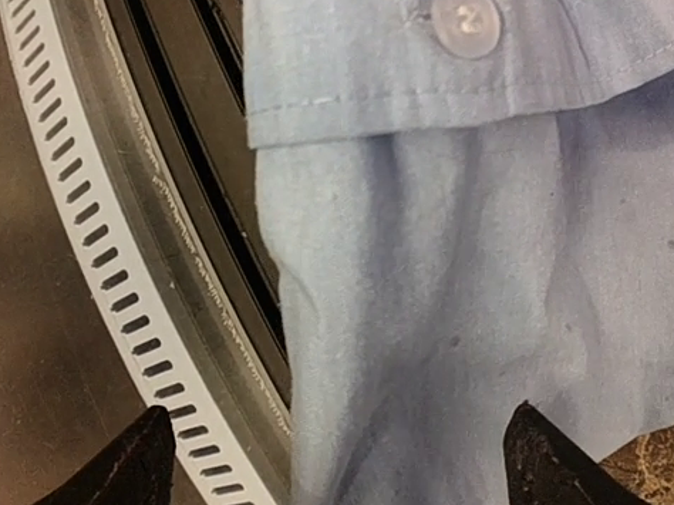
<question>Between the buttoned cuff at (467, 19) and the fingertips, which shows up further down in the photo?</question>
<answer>The fingertips are further down in the photo.</answer>
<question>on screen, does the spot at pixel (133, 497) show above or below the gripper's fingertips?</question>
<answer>The spot at pixel (133, 497) appears below the gripper's fingertips in the image.</answer>
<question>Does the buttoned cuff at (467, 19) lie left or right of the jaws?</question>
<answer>Looks like right.</answer>
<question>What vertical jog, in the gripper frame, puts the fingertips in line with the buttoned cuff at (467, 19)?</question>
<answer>It's 3.2 inches up.</answer>
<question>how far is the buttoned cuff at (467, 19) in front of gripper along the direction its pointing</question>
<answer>Close to 0.3 inches.</answer>
